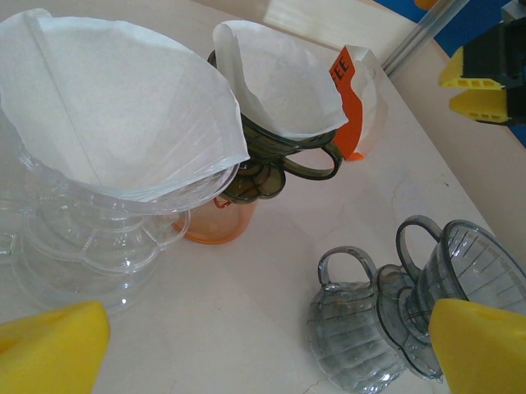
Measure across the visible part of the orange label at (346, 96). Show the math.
Physical size ~ 17.0 cm
Opposite edges: (343, 48), (350, 158)
Size in pixels = sqrt((350 - 343)**2 + (158 - 48)**2) = 110 px
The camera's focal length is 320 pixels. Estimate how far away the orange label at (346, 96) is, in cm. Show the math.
Distance from the camera = focal length * physical size / size in pixels = 320 * 17.0 / 110 = 49.5 cm
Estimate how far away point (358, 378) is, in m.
0.286
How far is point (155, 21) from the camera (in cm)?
49.1
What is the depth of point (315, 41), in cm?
77.0
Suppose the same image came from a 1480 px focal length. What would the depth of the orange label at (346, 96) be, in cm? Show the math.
Distance from the camera = focal length * physical size / size in pixels = 1480 * 17.0 / 110 = 228.7 cm
